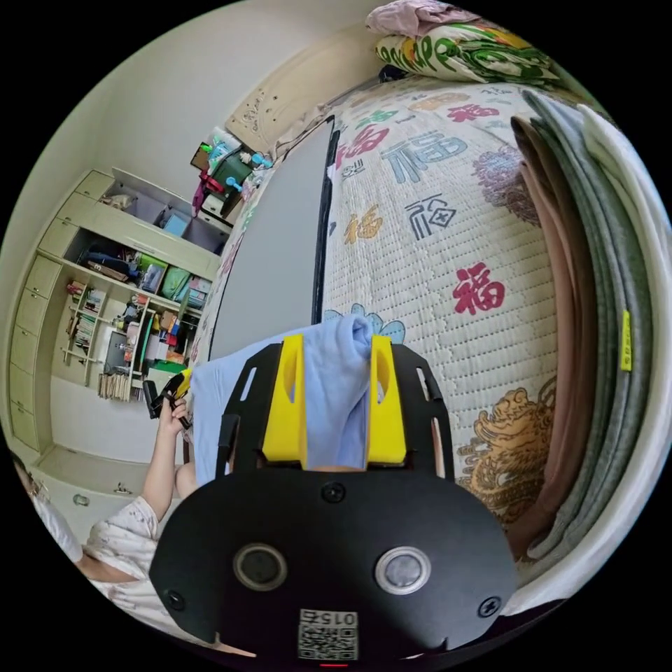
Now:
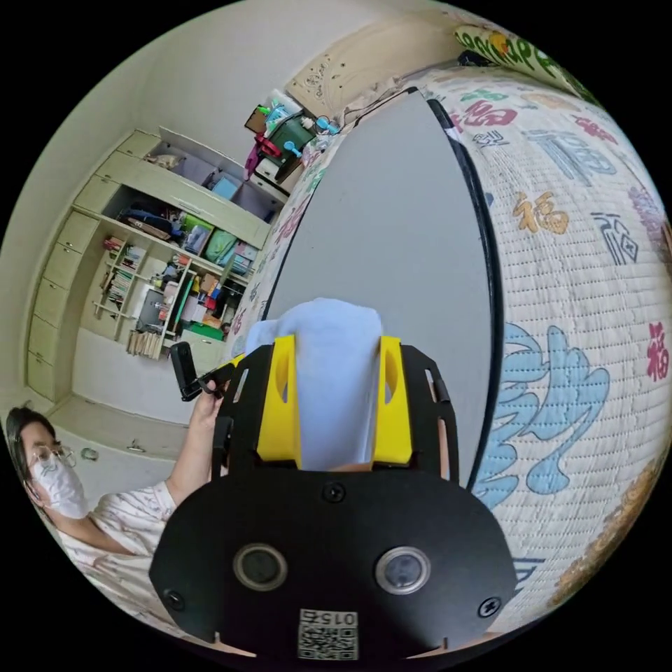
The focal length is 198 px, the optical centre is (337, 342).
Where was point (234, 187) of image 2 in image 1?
[184, 223]
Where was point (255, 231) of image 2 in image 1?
[207, 264]
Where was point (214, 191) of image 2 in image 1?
[166, 229]
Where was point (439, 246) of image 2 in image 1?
[295, 271]
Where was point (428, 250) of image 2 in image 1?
[290, 276]
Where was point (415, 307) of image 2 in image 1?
[282, 313]
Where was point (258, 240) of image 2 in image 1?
[210, 273]
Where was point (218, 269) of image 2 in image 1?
[175, 306]
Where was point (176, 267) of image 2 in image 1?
[135, 307]
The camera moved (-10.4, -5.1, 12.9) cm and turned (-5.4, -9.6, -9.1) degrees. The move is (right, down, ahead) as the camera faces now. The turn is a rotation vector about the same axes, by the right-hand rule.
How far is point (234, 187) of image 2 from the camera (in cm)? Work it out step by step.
Match in image 1: (184, 223)
Lens distortion: too large to triangulate
Depth by eye ≈ 208.9 cm
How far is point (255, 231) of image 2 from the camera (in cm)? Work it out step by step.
Match in image 1: (207, 264)
Lens distortion: too large to triangulate
Depth by eye ≈ 234.3 cm
